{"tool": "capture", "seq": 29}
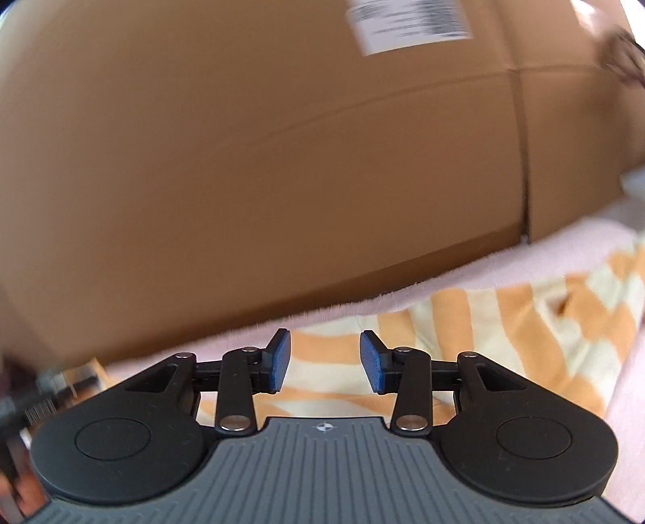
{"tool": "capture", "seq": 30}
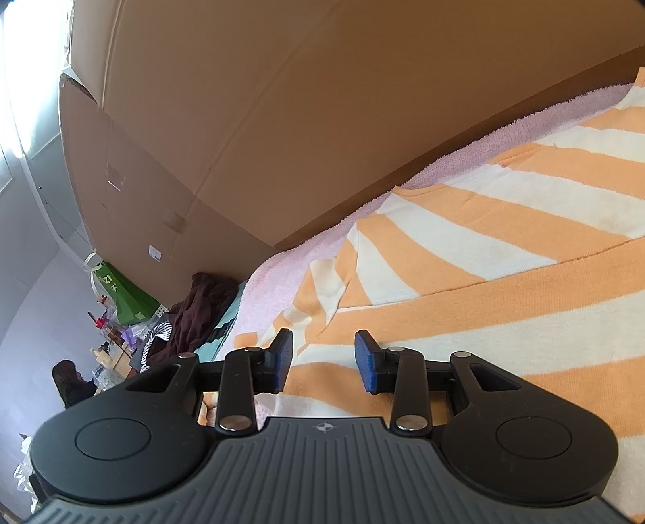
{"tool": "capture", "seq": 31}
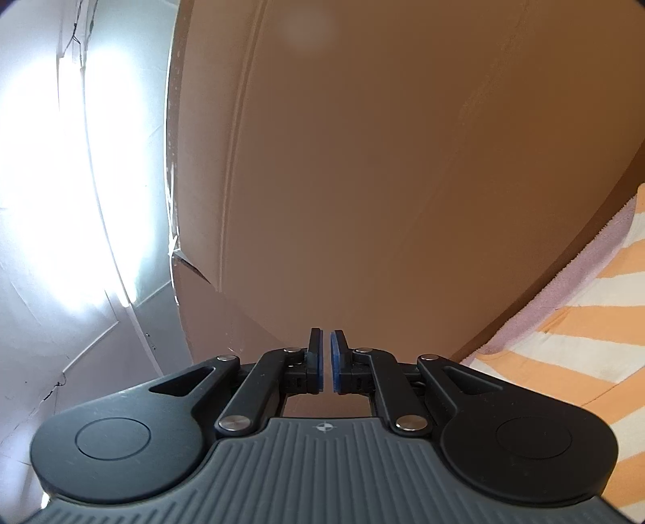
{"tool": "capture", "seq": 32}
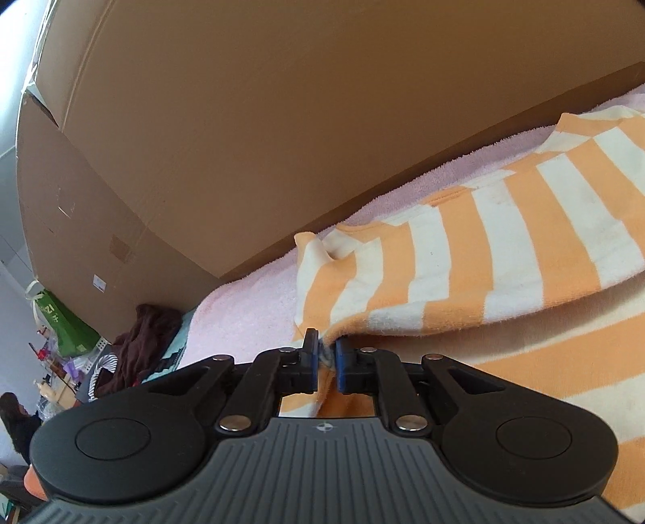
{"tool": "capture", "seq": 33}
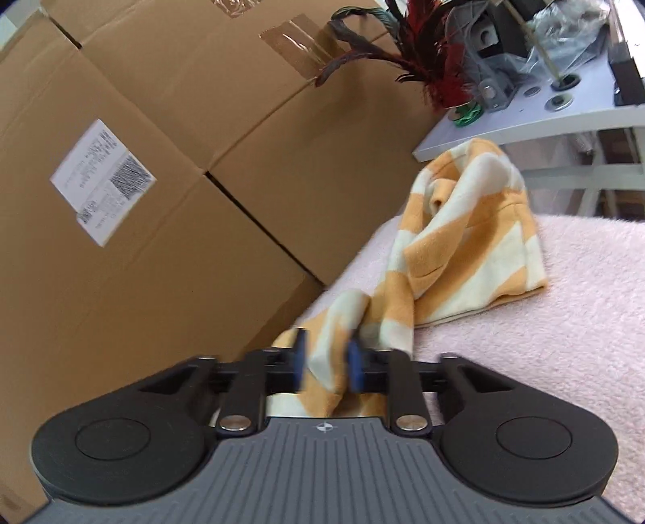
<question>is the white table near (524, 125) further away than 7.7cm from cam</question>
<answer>Yes.</answer>
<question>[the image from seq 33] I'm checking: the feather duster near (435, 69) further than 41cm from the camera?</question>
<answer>No.</answer>
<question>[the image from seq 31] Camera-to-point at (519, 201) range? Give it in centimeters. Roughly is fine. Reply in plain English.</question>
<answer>About 20cm from the camera.</answer>
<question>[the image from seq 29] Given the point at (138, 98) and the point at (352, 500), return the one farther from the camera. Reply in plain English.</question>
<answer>Farther: the point at (138, 98)</answer>
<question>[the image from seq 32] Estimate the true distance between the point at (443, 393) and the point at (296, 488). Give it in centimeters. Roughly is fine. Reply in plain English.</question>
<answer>They're about 4cm apart.</answer>
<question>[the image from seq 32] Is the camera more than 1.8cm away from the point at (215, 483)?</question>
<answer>Yes.</answer>
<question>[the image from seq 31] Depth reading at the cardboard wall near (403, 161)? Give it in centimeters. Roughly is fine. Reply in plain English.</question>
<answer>I'd estimate 23cm.</answer>
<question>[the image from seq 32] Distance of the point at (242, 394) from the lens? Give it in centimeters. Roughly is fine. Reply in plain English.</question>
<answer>The depth is 7cm.</answer>
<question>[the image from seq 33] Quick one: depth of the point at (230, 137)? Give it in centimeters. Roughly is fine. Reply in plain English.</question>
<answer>24cm from the camera.</answer>
